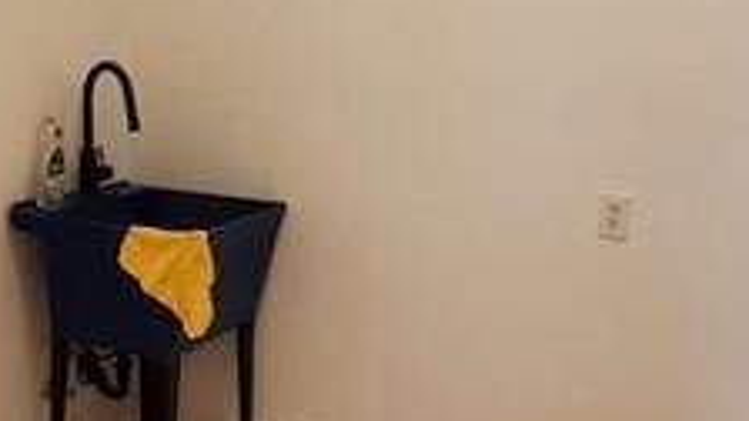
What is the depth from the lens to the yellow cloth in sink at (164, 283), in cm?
228.7
